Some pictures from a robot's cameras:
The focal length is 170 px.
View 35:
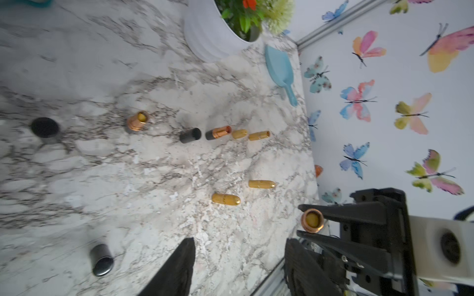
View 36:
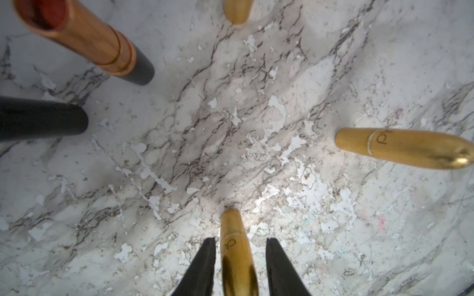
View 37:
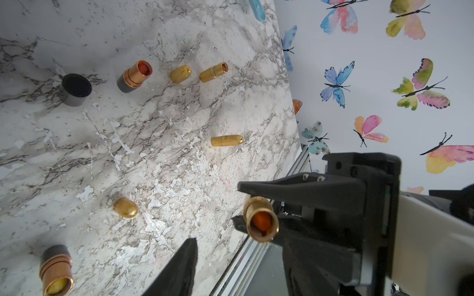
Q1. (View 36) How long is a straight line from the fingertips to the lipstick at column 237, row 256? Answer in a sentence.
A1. The lipstick at column 237, row 256 lies roughly 0.6 centimetres from the fingertips.

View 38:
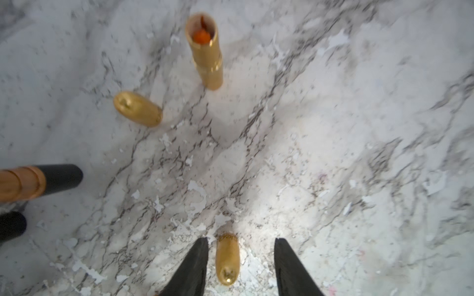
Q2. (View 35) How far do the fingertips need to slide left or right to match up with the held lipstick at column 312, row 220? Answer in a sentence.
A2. The left-right offset of the held lipstick at column 312, row 220 with respect to the end effector is 6.9 centimetres to the right.

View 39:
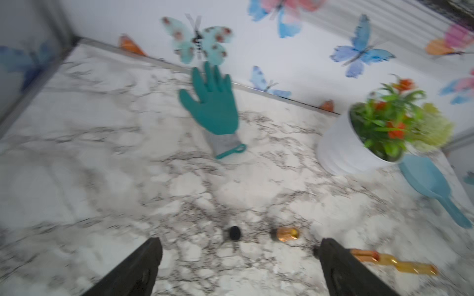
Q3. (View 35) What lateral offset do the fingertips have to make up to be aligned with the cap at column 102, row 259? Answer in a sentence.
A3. The TCP must translate sideways to align with the cap at column 102, row 259, by 15.7 centimetres to the left.

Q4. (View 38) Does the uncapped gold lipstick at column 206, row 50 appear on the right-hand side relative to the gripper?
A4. no

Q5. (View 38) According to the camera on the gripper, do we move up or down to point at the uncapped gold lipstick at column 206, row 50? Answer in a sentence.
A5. In the camera picture, the vertical way to aim at the uncapped gold lipstick at column 206, row 50 is up.

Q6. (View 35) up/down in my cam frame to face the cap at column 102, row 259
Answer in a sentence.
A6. The gripper, to aim squarely at the cap at column 102, row 259, must move in the image down.

